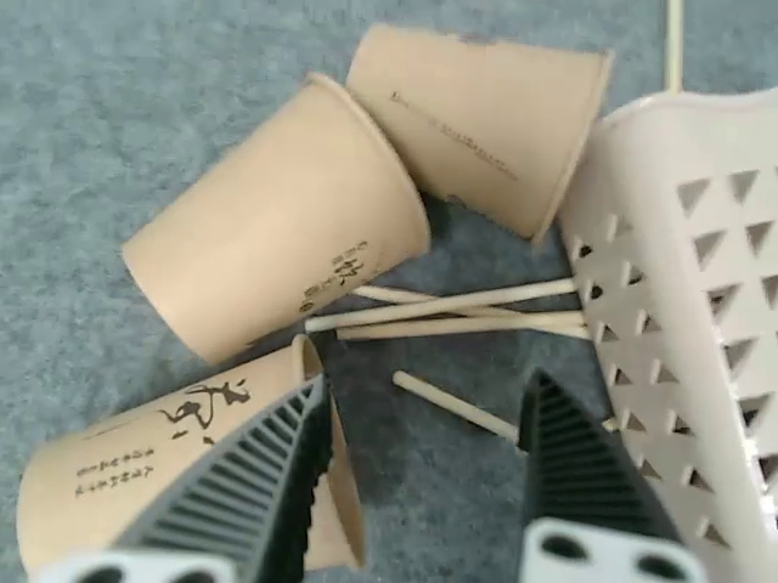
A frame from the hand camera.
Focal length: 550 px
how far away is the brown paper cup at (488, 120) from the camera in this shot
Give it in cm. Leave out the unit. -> 18.2
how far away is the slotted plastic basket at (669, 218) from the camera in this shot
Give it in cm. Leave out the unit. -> 16.1
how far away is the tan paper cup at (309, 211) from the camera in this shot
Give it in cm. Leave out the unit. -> 16.6
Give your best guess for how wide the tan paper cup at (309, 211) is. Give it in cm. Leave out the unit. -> 5.7
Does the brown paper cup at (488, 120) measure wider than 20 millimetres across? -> yes
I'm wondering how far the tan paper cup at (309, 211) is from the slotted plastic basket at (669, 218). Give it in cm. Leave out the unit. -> 10.6
